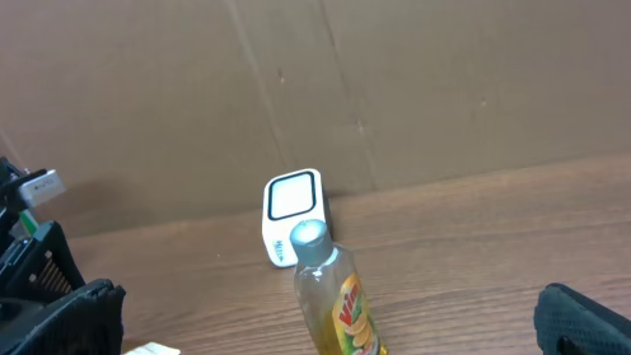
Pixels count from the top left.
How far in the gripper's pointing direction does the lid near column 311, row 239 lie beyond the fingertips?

About 7.3 inches

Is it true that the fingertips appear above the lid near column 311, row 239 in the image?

No

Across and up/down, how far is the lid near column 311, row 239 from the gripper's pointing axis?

Left by 0.9 inches, then down by 4.8 inches

